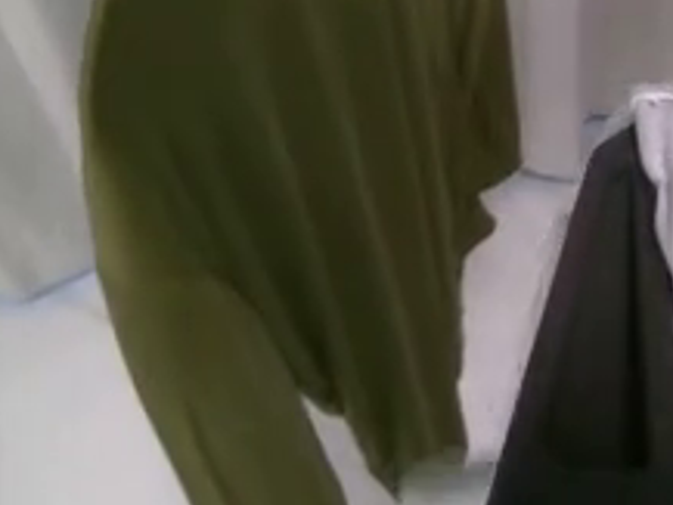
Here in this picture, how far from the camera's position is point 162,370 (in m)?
0.422

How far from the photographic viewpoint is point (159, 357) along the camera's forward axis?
42.0 centimetres

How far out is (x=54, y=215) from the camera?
139.5 cm

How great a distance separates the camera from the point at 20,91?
125.5cm

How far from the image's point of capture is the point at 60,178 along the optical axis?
1.357 m

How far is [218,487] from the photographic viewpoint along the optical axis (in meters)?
0.455

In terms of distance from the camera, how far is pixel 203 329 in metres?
0.435

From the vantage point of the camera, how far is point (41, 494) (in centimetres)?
128.3

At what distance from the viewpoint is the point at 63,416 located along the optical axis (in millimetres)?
1349
